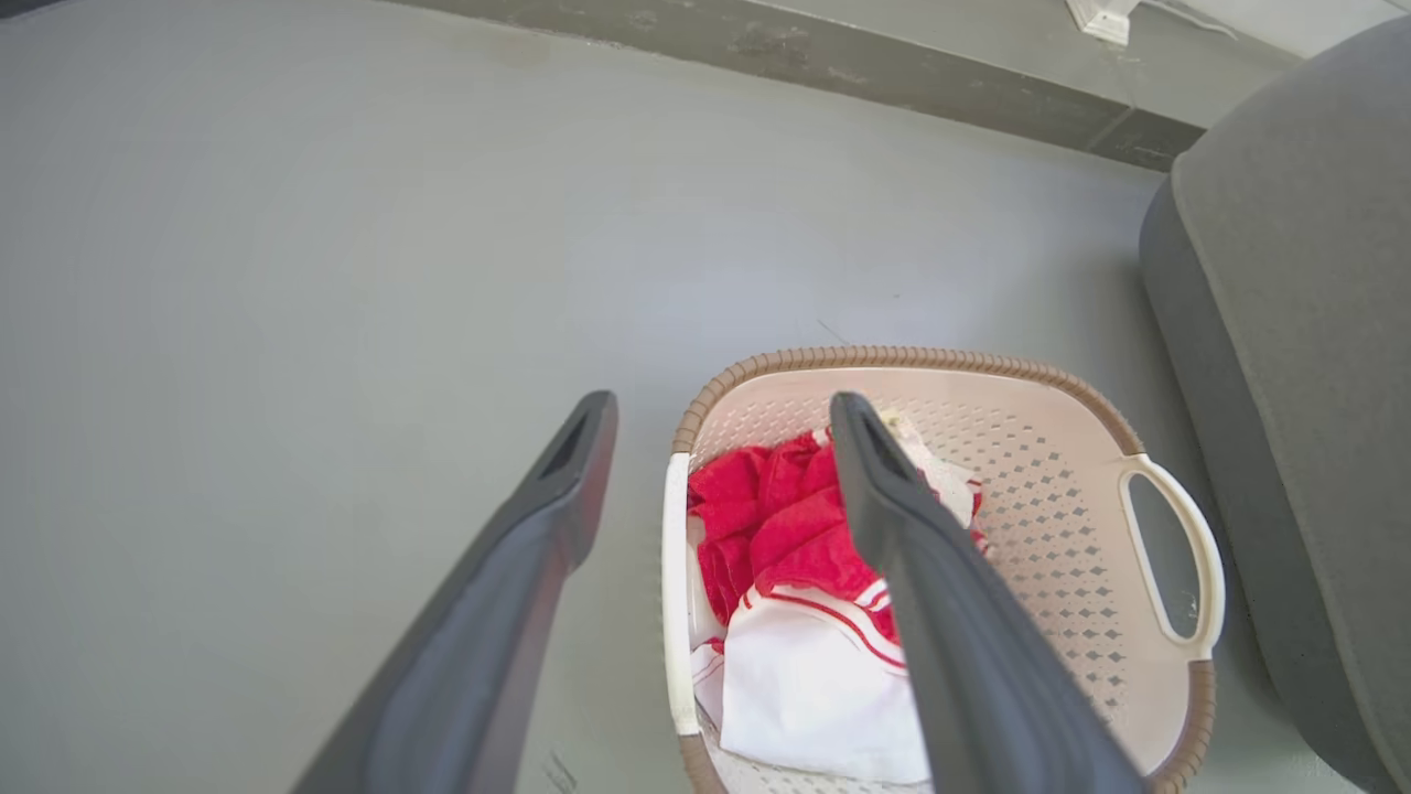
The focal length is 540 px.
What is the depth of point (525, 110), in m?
0.483
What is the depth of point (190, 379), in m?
0.340
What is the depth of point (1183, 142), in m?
0.620
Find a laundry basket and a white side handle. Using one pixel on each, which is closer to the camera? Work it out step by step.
Laundry basket: at (1006, 415), depth ~ 35.0 cm
White side handle: at (1197, 643), depth ~ 26.5 cm
Depths: 26.5 < 35.0
Closer: white side handle
